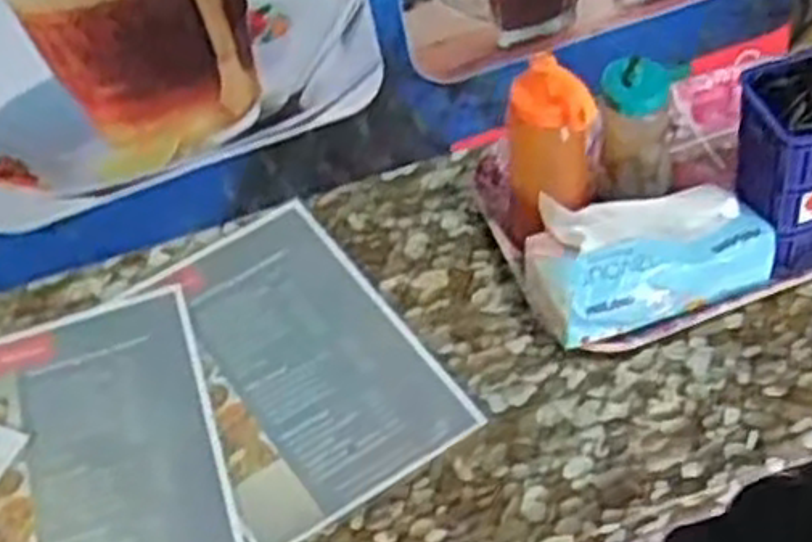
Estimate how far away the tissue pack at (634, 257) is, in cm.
97.4
